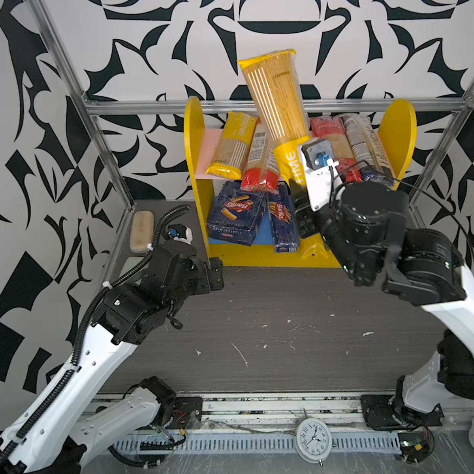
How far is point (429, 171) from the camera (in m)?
1.133
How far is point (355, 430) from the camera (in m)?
0.728
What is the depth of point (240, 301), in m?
0.988
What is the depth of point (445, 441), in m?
0.712
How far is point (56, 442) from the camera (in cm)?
39.8
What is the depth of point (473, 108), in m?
0.896
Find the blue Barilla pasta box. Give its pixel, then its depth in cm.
(234, 213), 91.3 cm
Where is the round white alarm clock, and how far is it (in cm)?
(313, 440), 68.3 cm
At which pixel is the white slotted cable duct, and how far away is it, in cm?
(266, 443), 71.2 cm
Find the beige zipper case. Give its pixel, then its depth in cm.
(141, 226), 109.4 cm
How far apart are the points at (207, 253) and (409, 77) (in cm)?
82.6
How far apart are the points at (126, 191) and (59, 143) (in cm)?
36.4
